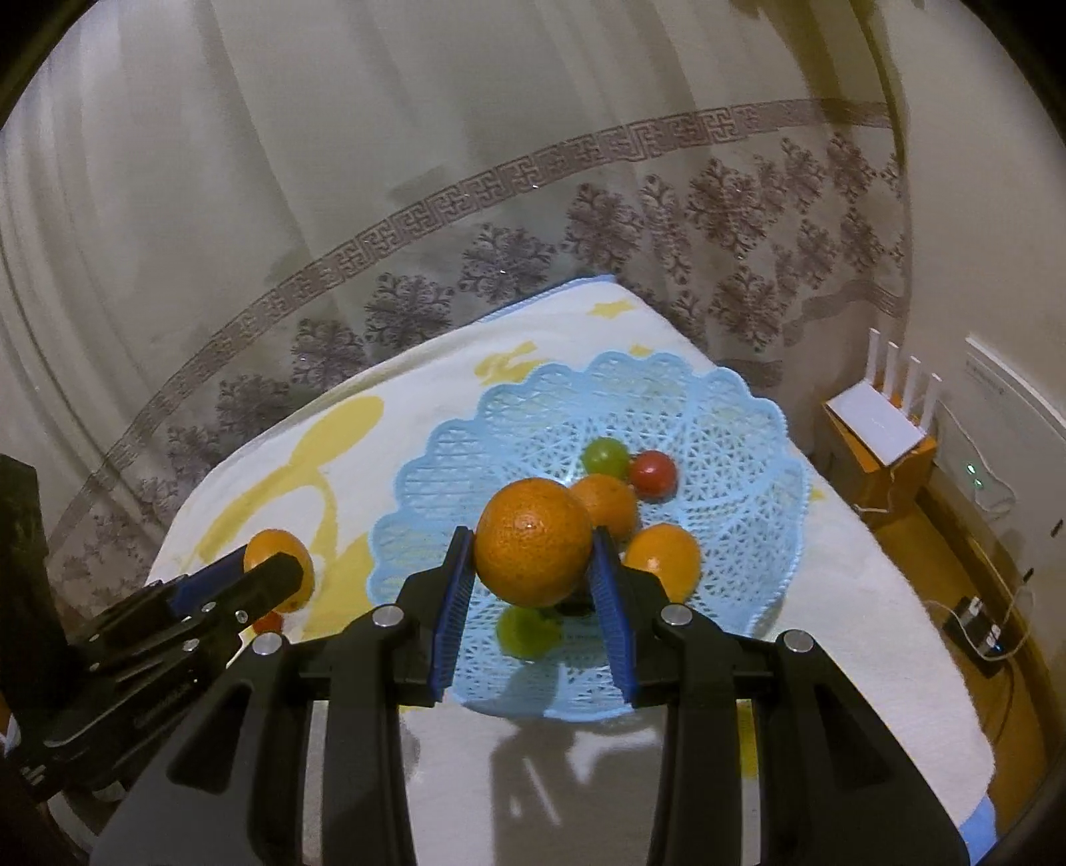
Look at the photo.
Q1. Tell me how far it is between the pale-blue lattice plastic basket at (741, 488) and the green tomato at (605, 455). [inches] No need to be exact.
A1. Roughly 3 in.

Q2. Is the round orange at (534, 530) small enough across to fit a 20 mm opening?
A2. no

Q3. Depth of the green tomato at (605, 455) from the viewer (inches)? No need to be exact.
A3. About 9 in.

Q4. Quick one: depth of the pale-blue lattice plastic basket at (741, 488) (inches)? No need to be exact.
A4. Roughly 7 in from the viewpoint.

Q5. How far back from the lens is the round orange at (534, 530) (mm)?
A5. Looks like 111 mm.

